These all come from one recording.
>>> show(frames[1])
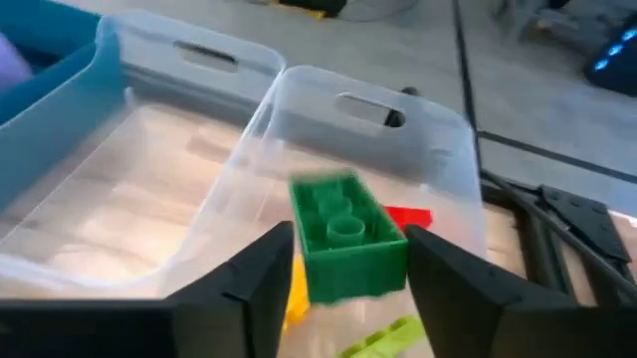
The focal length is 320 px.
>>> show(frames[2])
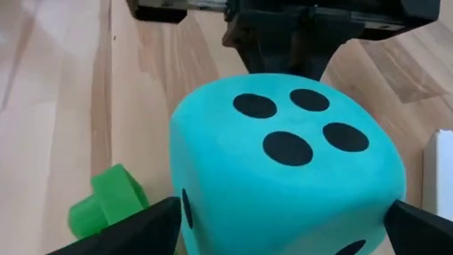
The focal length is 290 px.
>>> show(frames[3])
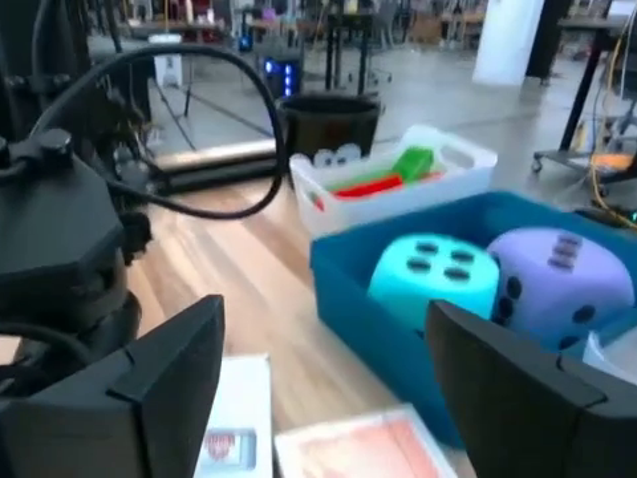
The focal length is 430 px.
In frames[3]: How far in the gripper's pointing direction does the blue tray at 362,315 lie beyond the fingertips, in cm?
~17.1 cm
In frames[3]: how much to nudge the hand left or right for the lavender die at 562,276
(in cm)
17.7 cm right
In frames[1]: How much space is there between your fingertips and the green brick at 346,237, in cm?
~1.1 cm
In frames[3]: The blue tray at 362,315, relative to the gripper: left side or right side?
Right
